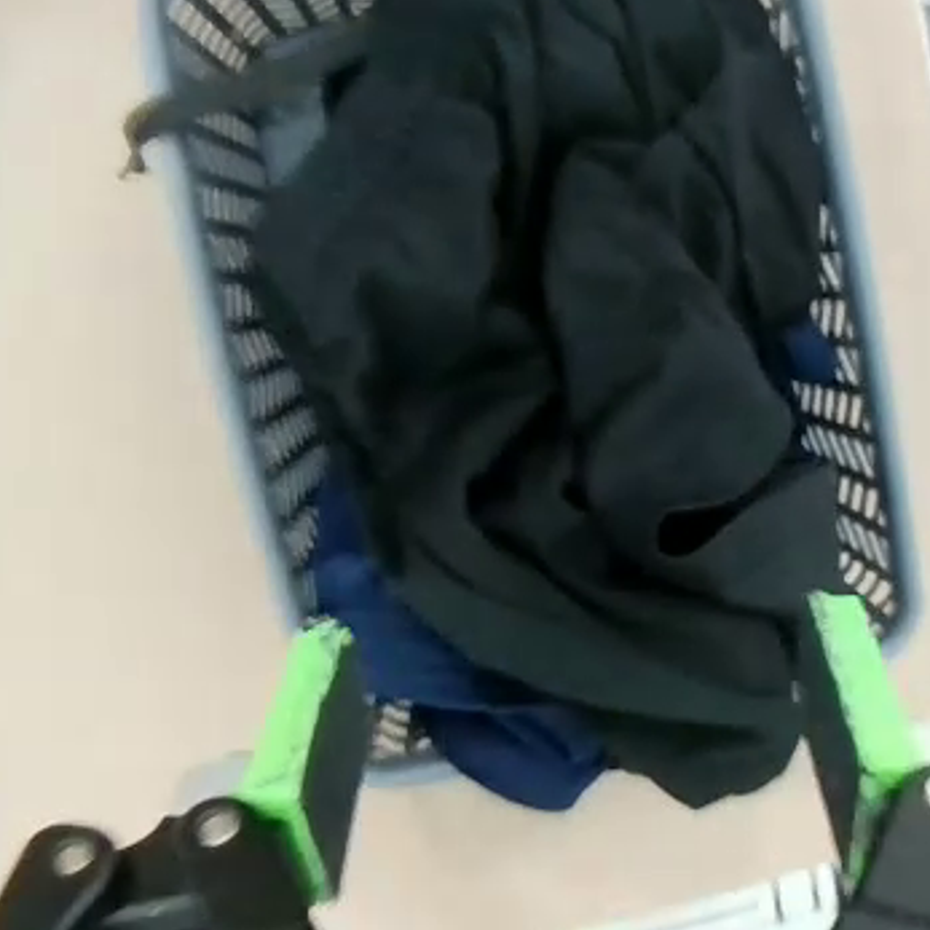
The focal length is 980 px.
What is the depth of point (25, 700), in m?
0.428
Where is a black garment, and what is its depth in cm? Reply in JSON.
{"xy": [451, 221], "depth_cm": 27.3}
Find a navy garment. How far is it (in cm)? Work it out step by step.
Position in the image: (529, 746)
Endpoints: (317, 543), (574, 802)
Apparent span = sqrt((574 - 317)**2 + (802 - 543)**2) = 365 px
Physical span ~ 12.5 cm
Depth = focal length * physical span / apparent span = 980 * 12.5 / 365 = 33.6 cm
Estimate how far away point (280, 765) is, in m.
0.111
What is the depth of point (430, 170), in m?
0.276
